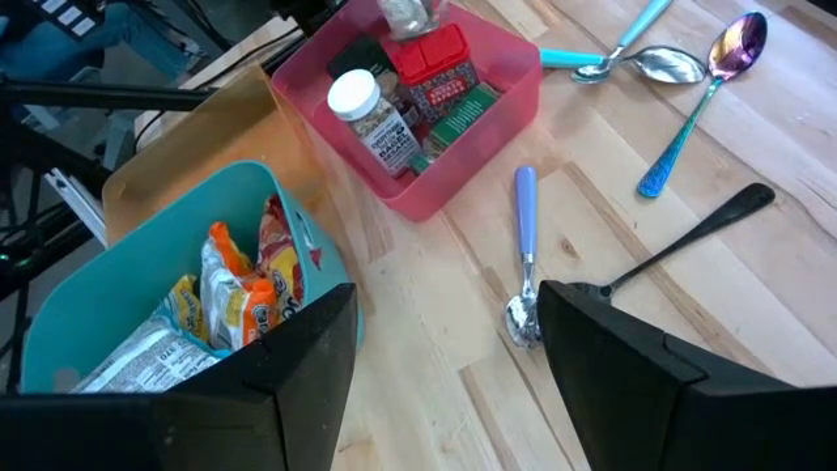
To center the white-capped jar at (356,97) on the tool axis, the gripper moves 6.0 cm left and 3.7 cm up.
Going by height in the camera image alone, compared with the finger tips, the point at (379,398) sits lower.
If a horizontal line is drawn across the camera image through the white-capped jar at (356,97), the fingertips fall below it.
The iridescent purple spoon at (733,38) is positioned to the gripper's right.
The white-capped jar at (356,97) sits 35.0 cm from the camera.
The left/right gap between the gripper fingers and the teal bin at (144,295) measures 28.2 cm left.
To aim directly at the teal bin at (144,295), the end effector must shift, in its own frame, down.
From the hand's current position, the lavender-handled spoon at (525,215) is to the right.
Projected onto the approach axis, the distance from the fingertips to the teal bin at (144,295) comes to 27.8 cm.
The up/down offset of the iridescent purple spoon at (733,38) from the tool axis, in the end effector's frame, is 8.3 cm up.
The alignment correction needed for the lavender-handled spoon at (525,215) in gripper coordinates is 8.2 cm right and 5.8 cm down.
